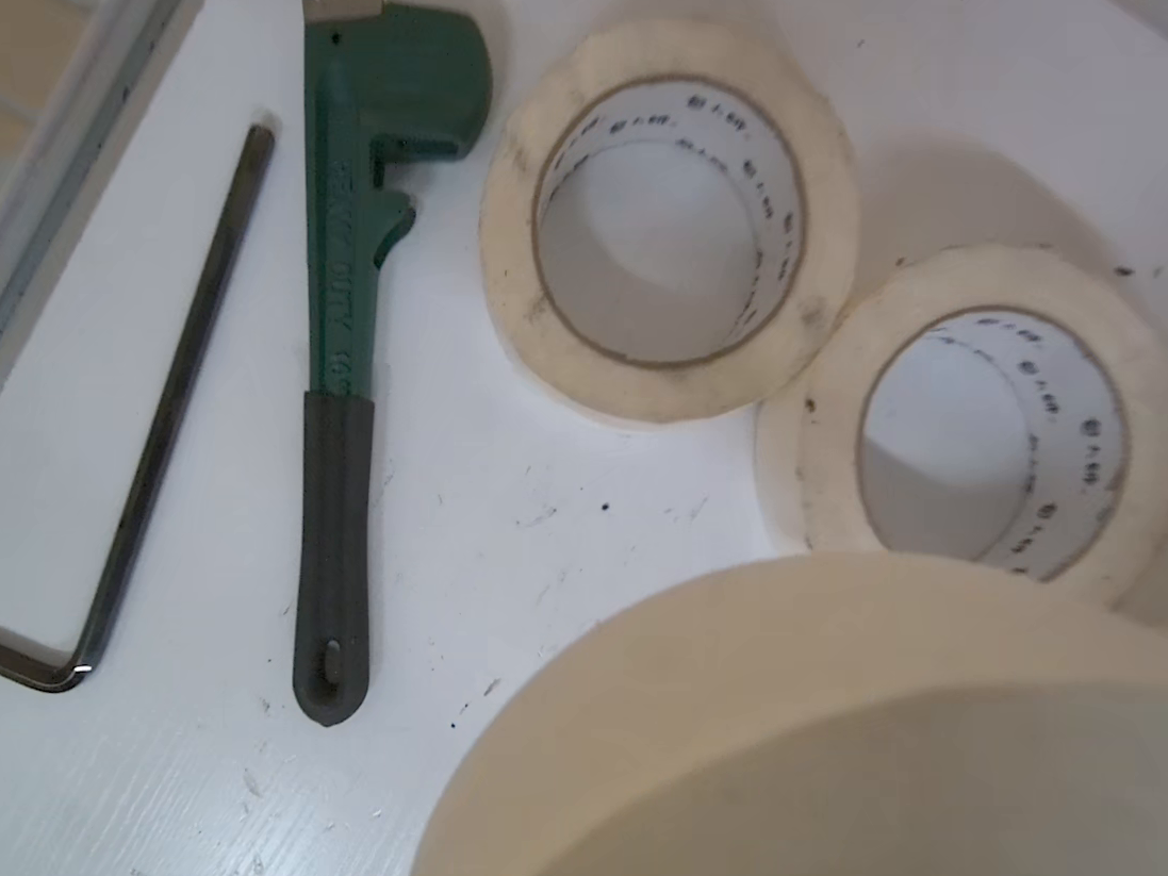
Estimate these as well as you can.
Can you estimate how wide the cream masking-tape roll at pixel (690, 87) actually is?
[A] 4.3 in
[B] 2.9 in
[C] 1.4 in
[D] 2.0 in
A
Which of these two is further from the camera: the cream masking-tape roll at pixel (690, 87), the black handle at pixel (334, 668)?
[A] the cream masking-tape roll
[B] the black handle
B
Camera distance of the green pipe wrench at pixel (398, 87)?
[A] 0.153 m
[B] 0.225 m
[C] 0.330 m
B
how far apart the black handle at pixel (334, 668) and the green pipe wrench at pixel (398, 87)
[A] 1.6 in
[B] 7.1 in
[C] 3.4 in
B
